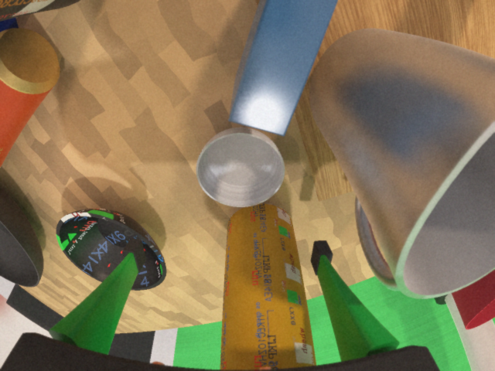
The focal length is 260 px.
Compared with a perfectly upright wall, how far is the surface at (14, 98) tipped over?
48°.

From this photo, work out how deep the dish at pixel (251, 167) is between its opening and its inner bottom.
1.7 cm.

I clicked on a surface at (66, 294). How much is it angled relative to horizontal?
0°.

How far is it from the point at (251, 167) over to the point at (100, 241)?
16.5 cm.

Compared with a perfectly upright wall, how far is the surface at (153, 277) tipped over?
30°.

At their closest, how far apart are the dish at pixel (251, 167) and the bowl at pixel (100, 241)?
5.8 cm.

